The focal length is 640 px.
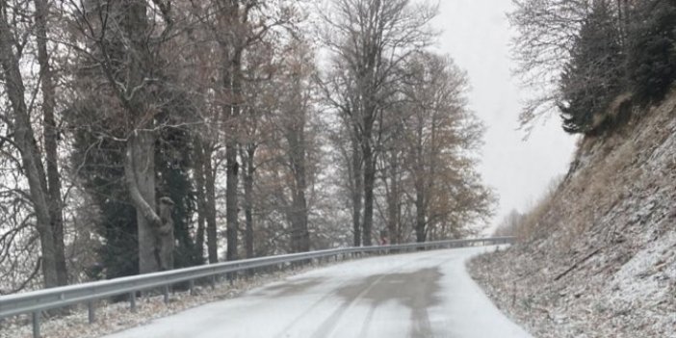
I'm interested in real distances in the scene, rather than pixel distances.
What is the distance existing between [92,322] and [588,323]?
8.25m

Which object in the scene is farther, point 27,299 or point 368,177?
point 368,177

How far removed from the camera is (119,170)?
23.9m

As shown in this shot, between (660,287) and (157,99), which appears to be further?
(157,99)

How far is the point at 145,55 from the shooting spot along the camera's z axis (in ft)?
55.2

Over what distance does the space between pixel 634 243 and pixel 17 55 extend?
48.0 ft

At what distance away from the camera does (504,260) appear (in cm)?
2205

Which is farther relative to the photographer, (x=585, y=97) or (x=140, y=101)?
(x=585, y=97)

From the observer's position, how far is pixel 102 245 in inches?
961

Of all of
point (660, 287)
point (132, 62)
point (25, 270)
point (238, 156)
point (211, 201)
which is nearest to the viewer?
point (660, 287)

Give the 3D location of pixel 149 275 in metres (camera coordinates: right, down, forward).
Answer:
(-3.96, 2.25, 13.42)

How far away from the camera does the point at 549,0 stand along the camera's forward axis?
66.2ft

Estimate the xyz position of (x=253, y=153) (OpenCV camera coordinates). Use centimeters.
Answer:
(-435, -79, 3288)

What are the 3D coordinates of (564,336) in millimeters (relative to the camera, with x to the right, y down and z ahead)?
(3091, 2284, 8688)

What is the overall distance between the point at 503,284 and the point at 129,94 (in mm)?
10690

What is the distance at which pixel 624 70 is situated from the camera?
60.0 feet

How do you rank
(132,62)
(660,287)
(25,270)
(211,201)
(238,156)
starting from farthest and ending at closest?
(238,156)
(211,201)
(25,270)
(132,62)
(660,287)

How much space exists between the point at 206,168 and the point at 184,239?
3.18 meters

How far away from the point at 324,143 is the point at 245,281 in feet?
67.3

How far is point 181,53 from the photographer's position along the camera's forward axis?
17.7 meters

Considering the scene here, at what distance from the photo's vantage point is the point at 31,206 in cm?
1819

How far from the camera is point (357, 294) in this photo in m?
14.3

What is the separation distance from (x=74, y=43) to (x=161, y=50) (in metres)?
2.69
